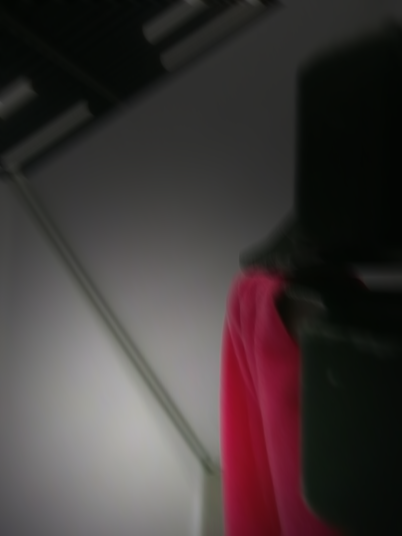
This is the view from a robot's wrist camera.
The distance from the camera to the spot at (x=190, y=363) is 89 centimeters.
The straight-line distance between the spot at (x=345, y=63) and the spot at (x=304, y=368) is 3 centimeters.
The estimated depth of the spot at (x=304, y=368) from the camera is 3 centimeters.
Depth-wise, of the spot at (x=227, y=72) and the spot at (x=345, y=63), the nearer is the spot at (x=345, y=63).
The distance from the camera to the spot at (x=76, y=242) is 83 centimeters.
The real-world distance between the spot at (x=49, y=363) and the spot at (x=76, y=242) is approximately 33 centimeters.
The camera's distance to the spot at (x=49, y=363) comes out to 61 centimeters.
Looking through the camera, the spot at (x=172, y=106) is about 73 centimeters away.
